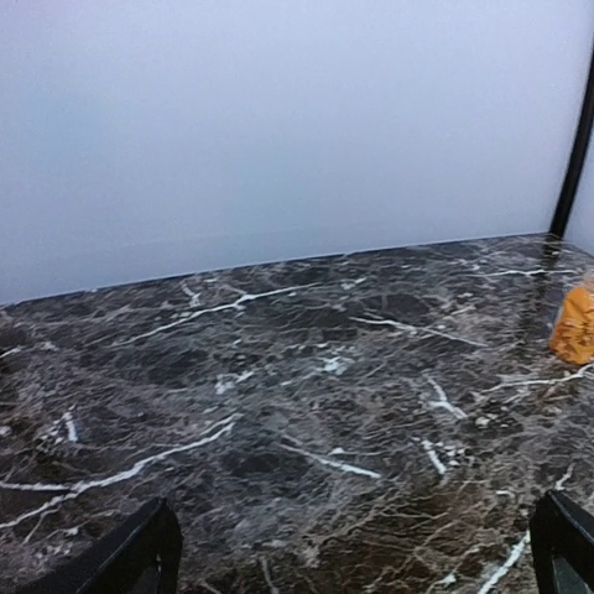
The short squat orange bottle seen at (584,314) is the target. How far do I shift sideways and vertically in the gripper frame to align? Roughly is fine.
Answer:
Right 0.27 m, down 0.11 m
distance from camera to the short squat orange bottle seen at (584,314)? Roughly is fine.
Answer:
0.44 m
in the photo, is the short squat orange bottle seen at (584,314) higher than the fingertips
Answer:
Yes
